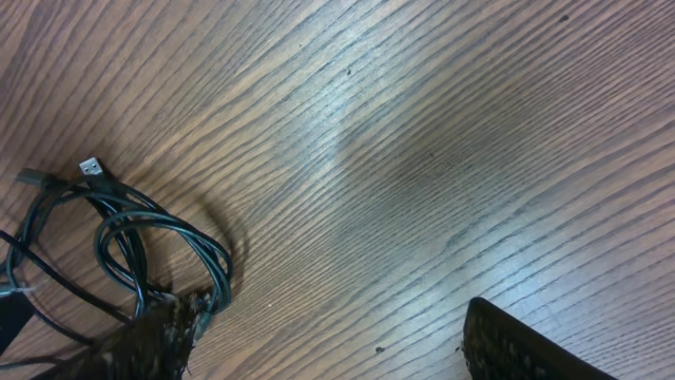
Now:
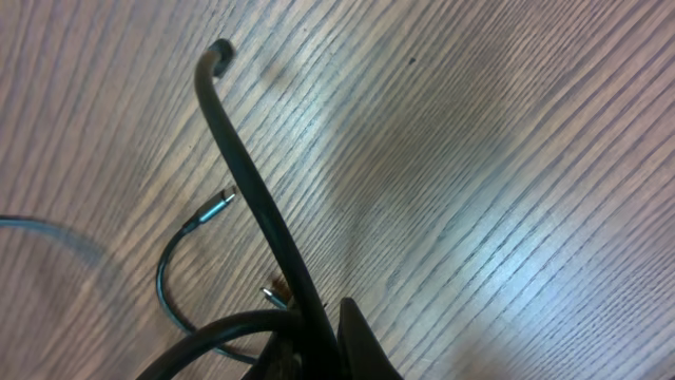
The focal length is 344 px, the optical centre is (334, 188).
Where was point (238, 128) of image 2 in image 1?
[357, 39]
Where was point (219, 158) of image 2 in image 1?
[326, 66]
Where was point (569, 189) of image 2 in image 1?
[672, 200]
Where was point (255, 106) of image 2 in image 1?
[382, 21]
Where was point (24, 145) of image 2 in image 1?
out of view
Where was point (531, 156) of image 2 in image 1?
[647, 155]
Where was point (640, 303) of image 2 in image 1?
out of view
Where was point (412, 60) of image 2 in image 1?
[565, 18]
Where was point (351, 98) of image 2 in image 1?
[485, 41]
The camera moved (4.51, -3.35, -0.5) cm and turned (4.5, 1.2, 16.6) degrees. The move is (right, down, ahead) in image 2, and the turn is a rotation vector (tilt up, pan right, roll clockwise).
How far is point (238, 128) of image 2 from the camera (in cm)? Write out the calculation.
In image 1: (357, 39)
Lens distortion: small
Corrected for the turn = (357, 39) rotated by (-4.5, -1.2, -16.6) degrees = (311, 70)
Parallax in x = 311 − 238 = 73 px
Pixels from centre = 311 − 334 = -23 px
Depth = (focal length × move right − pixels from centre × move ahead) / parallax = (344 × 4.51 − (-23) × (-0.5)) / 73 = (1551.44 − 11.5) / 73 = 1539.94 / 73 = 21.1 cm
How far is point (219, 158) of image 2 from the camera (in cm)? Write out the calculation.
In image 1: (326, 66)
Lens distortion: small
Corrected for the turn = (326, 66) rotated by (-4.5, -1.2, -16.6) degrees = (289, 103)
Parallax in x = 289 − 219 = 70 px
Pixels from centre = 289 − 334 = -45 px
Depth = (focal length × move right − pixels from centre × move ahead) / parallax = (344 × 4.51 − (-45) × (-0.5)) / 70 = (1551.44 − 22.5) / 70 = 1528.94 / 70 = 21.8 cm
